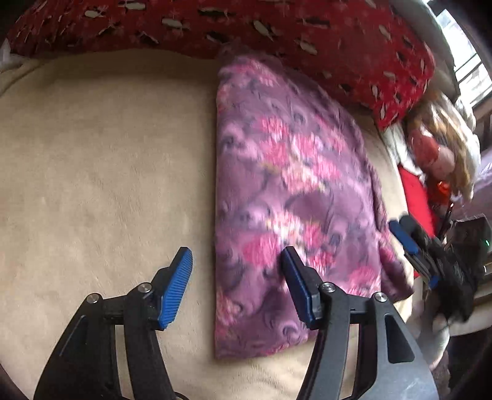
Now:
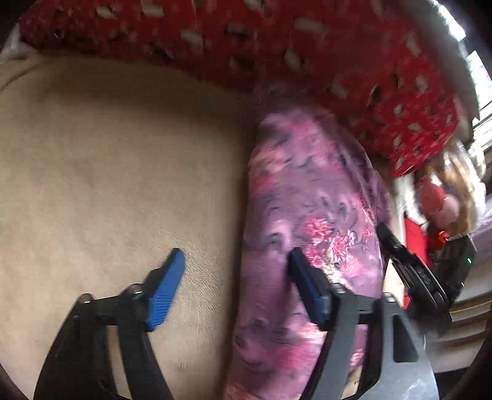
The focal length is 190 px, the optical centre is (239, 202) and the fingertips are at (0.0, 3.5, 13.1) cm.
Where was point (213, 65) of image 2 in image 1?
[192, 42]
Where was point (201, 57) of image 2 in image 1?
[181, 37]
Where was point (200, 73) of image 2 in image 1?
[182, 51]
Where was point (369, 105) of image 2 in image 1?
[339, 58]
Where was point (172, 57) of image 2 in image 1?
[157, 41]
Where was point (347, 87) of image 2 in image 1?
[314, 44]
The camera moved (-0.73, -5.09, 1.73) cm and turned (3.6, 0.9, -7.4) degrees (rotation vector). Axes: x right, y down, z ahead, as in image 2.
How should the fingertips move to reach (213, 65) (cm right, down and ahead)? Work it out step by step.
In image 1: (192, 42)
Lens distortion: too large to triangulate
Depth ≈ 18.1 cm
Right of the camera ≈ -3.1 cm
Down from the camera ≈ -16.3 cm
From the fingertips = (right, down, depth) − fingertips = (-3.1, -16.3, 18.1) − (0.0, 3.5, 13.1) = (-3.1, -19.8, 5.0) cm
Would the fingertips close on that exact spot? no
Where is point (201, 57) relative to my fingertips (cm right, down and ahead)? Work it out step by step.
In image 1: (181, 37)
Lens distortion: too large to triangulate
Depth ≈ 17.0 cm
Right of the camera ≈ -4.4 cm
Down from the camera ≈ -16.9 cm
From the fingertips = (right, down, depth) − fingertips = (-4.4, -16.9, 17.0) − (0.0, 3.5, 13.1) = (-4.4, -20.4, 3.9) cm
Would the fingertips close on that exact spot? no
